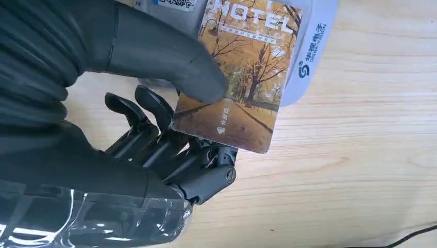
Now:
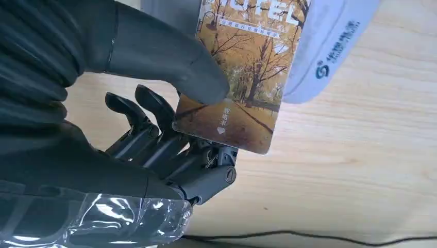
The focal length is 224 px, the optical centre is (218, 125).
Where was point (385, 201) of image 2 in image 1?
[383, 197]
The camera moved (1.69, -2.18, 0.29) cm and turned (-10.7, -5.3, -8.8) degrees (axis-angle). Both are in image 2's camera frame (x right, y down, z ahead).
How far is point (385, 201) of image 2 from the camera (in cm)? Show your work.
Match in image 1: (383, 197)
Lens distortion: small
Without the rotation = (383, 197) rotated by (10.7, 5.3, 8.8) degrees = (397, 183)
Disparity in y = 183 - 201 = -18 px
Pixels from centre = 183 - 125 = 58 px
Depth = (focal length * move down - pixels from centre * move ahead) / disparity = (224 * (-2.18) - 58 * 0.29) / (-18) = (-488.32 - 16.82) / (-18) = -505.14 / (-18) = 28.1 cm
